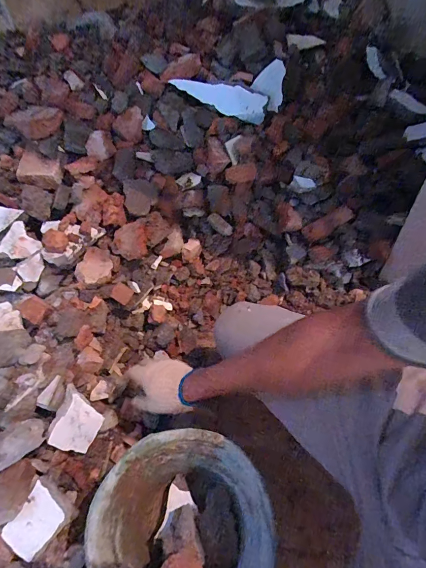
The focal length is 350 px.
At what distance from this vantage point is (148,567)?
1.986 ft

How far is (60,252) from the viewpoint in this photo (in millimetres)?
730

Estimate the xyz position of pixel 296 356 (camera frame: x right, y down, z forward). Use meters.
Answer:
(0.106, 0.092, 0.444)

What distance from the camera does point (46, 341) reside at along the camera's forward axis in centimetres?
72.5

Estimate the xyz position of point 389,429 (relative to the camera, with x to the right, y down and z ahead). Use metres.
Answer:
(0.229, 0.188, 0.455)

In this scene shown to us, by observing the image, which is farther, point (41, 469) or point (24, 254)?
point (24, 254)

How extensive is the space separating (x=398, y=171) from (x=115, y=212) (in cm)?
69.4

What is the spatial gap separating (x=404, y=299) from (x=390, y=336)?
0.042 m

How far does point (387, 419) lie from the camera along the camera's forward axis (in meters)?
0.461

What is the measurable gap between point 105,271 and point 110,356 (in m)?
0.187

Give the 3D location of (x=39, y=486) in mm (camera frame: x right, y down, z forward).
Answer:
(-293, 343, 589)

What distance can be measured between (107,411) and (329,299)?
1.863ft

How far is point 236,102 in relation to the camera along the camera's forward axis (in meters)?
0.866

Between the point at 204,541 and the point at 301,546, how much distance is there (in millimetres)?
181

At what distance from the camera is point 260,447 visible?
0.736 metres

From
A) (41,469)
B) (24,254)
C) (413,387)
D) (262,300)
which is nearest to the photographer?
(413,387)

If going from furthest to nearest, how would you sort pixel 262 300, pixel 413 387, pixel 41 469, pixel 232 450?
pixel 262 300, pixel 41 469, pixel 232 450, pixel 413 387

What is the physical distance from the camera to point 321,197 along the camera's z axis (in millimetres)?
871

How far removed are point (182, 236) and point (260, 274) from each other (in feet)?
0.733

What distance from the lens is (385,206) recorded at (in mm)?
896

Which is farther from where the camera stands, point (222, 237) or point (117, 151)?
point (222, 237)

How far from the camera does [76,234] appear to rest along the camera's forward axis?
0.766m

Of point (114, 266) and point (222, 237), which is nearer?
point (114, 266)
